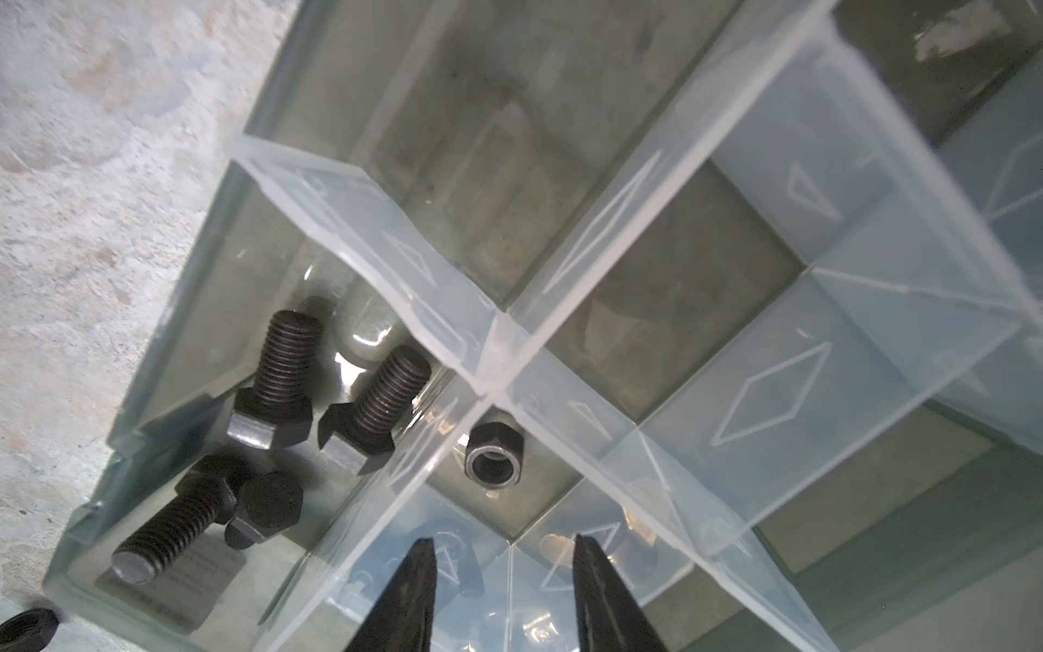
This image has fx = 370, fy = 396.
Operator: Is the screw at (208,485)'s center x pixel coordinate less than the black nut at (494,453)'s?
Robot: yes
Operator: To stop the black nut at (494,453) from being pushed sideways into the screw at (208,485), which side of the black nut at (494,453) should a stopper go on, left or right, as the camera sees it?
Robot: left
